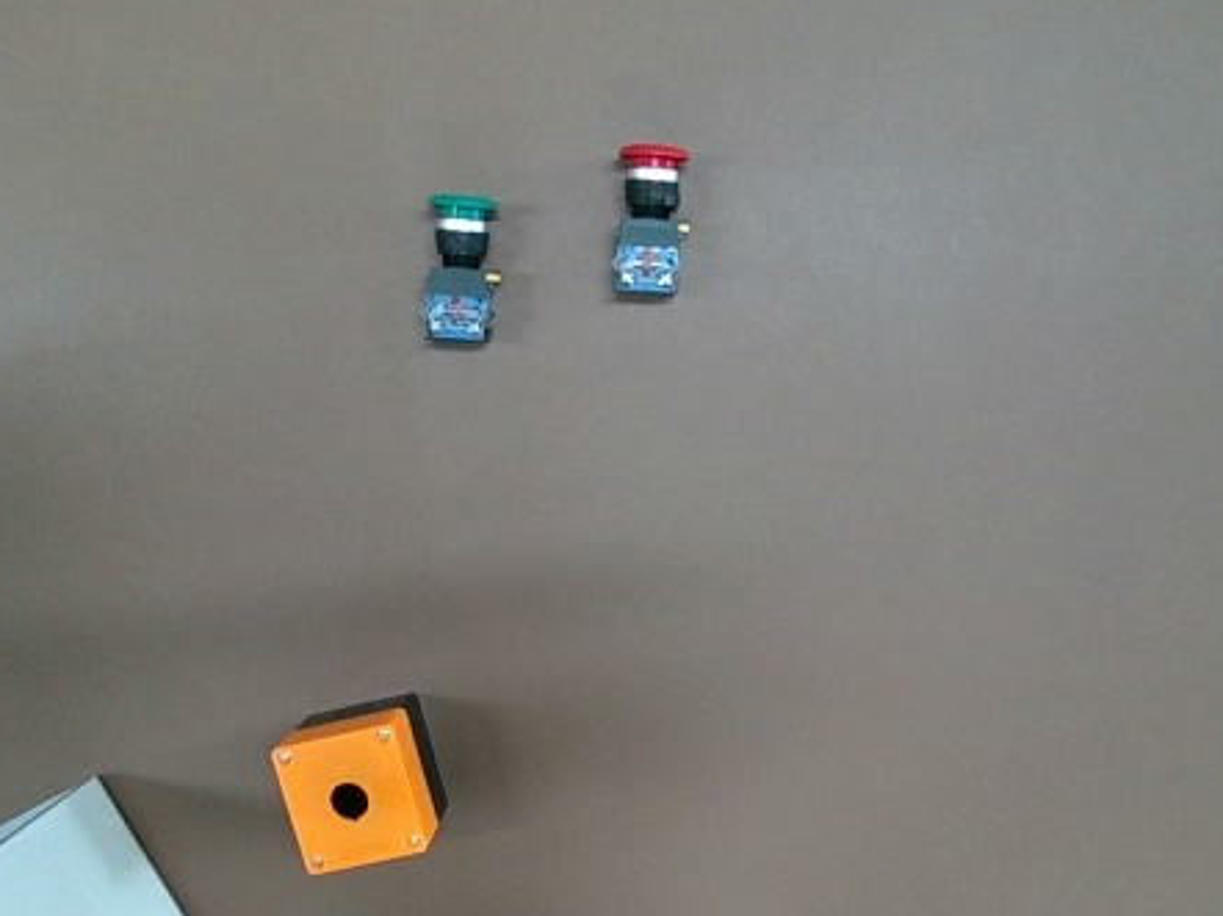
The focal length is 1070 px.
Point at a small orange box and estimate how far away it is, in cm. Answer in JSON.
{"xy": [361, 779], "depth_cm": 59.9}
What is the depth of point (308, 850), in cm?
60.9
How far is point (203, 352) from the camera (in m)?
0.621
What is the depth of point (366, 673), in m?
0.653
